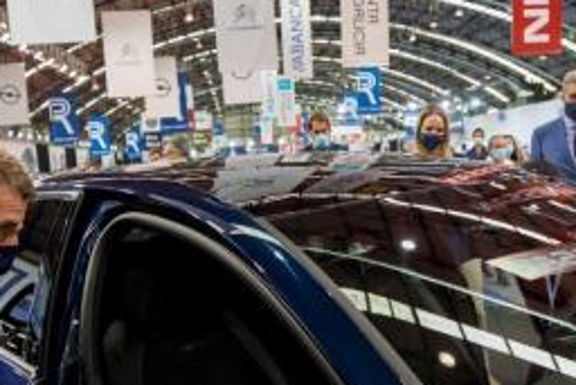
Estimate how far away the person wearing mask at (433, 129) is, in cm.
486.7
